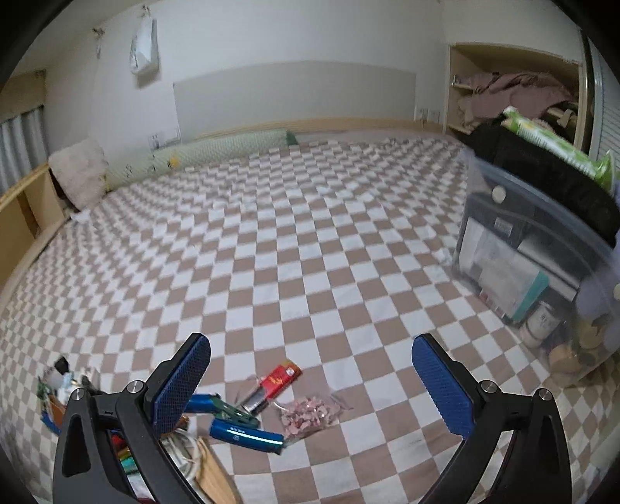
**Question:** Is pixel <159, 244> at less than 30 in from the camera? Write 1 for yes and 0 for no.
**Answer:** 1

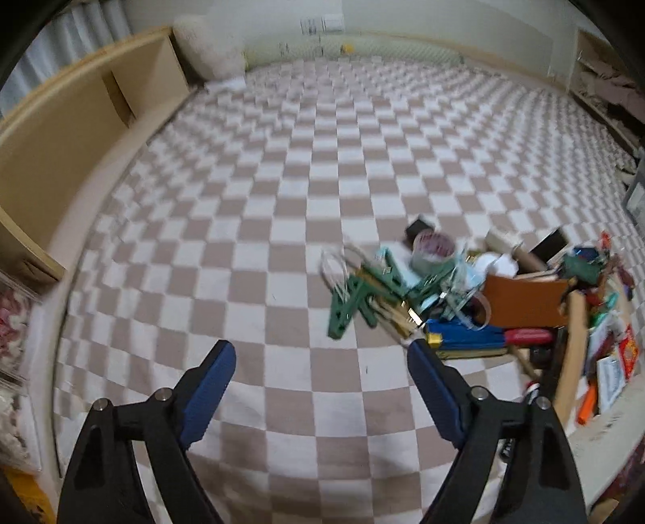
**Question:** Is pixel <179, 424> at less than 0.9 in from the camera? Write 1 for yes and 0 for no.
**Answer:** 0

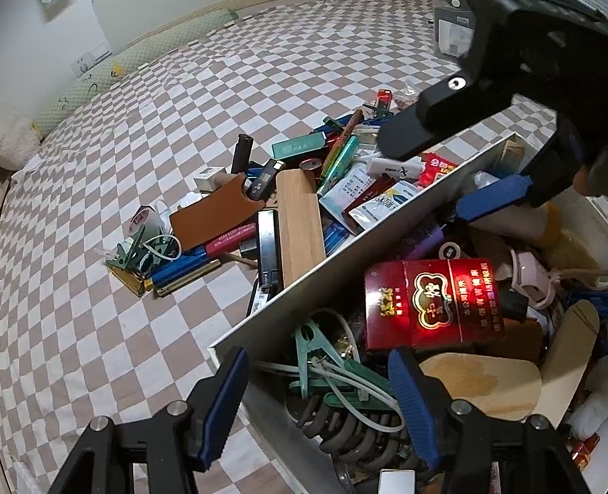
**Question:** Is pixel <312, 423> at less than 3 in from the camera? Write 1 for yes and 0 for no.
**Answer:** 0

